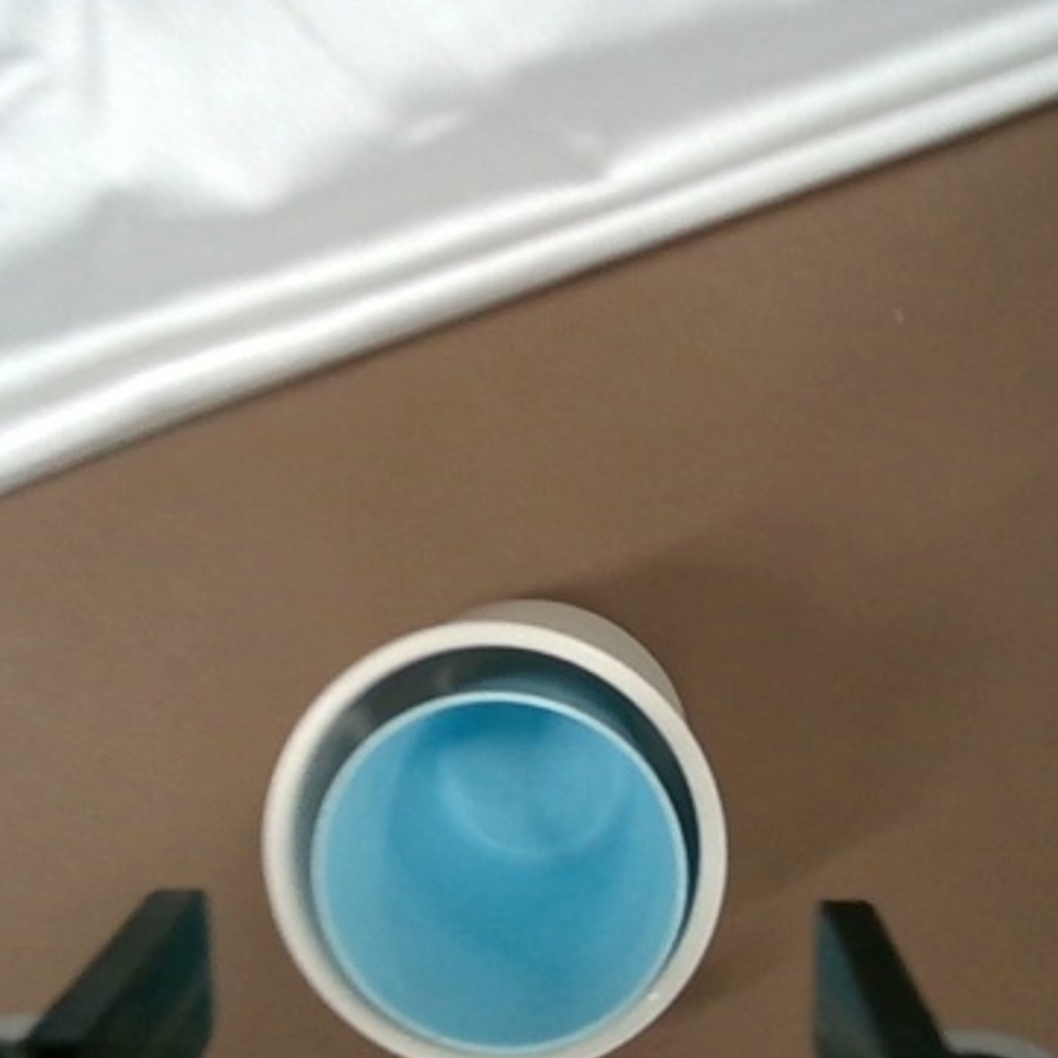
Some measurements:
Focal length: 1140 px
To move the view from the blue cup over to the white mug, should the camera pan right or left? -> left
Which half of the photo should I crop off to remove the white mug, left or right? -> left
